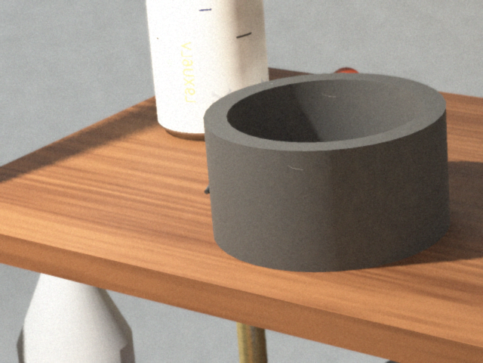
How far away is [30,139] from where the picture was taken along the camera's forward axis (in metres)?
4.17

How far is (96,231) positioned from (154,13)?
0.13m

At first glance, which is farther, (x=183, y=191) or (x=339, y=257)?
(x=183, y=191)

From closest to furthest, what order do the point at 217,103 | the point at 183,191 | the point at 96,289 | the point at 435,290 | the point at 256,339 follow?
the point at 435,290 → the point at 217,103 → the point at 183,191 → the point at 96,289 → the point at 256,339

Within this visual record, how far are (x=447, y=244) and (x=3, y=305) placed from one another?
8.748ft

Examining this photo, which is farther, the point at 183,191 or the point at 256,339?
the point at 256,339

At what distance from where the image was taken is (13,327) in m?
3.18

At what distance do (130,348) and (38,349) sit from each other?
48 mm

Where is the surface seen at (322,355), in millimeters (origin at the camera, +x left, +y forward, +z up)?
(-138, 2982, -294)

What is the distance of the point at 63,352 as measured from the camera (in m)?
0.89

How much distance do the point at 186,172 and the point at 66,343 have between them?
0.16 m

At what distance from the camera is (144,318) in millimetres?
3173

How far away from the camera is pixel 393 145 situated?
0.64 m

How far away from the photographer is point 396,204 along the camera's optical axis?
0.65m

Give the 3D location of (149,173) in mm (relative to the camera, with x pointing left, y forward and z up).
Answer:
(40, 770, 3)

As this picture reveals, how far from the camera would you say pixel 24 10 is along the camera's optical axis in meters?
5.31

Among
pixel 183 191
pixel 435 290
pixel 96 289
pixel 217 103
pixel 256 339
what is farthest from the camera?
pixel 256 339

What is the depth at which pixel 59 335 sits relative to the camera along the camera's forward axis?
34.91 inches

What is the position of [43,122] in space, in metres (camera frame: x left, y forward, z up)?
(0.482, 4.284, 0.144)

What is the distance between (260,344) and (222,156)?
1.063ft

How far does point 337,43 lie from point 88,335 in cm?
387.9

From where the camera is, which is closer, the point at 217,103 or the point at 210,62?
the point at 217,103

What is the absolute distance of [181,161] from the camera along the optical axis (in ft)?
2.56
